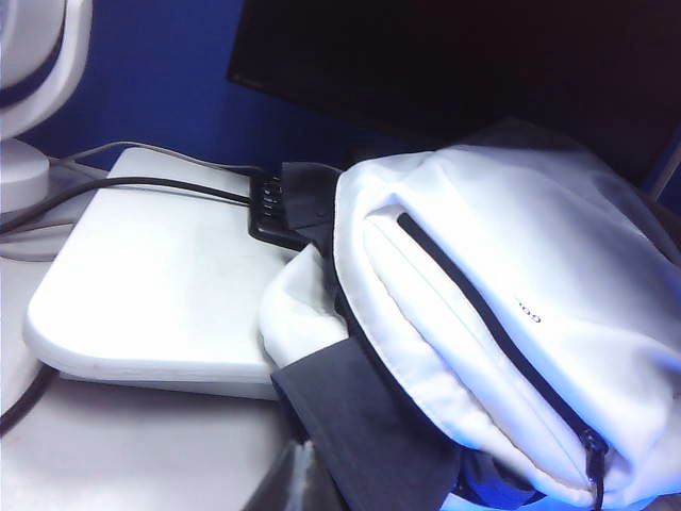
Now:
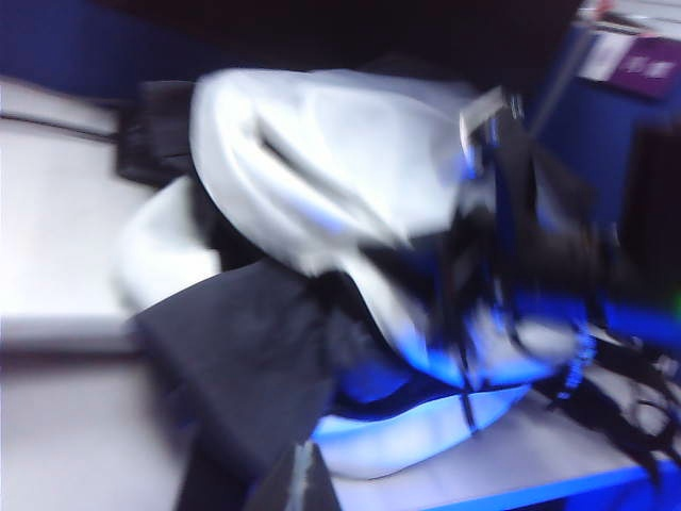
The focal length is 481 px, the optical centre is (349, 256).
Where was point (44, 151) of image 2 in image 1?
[193, 215]
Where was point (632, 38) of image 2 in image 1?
out of view
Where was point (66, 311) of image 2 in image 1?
[215, 361]
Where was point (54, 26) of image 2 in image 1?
[202, 105]
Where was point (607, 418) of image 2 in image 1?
out of view
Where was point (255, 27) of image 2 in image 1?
[374, 102]
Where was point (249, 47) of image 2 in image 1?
[367, 120]
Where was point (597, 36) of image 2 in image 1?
out of view
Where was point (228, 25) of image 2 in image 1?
[350, 101]
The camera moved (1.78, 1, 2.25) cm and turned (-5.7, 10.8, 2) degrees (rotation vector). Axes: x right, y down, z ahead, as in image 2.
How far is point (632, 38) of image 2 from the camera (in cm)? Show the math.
Match in image 1: out of view, so can't triangulate
Depth: about 82.4 cm
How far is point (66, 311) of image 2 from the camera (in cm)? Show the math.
Match in image 1: (215, 361)
Lens distortion: small
Corrected for the turn = (215, 361) rotated by (5.7, -10.8, -2) degrees = (117, 324)
Parallax in x = 117 - 66 = 51 px
Pixels from centre = 117 - 349 = -232 px
Depth = (focal length * move right - pixels from centre * move ahead) / parallax = (481 * 1.78 - (-232) * 2.25) / 51 = (856.18 - (-522)) / 51 = 1378.18 / 51 = 27.0 cm
